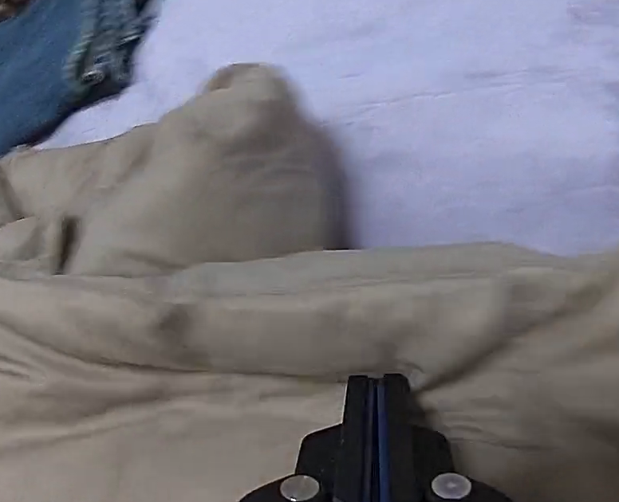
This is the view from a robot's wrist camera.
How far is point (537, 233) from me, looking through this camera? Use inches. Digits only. 6.3
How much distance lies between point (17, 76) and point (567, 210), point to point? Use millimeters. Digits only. 465
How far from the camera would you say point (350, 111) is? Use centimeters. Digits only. 22.4
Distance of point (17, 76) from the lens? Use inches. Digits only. 15.3
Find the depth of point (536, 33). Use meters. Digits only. 0.215
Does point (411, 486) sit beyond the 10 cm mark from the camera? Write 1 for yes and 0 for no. 0
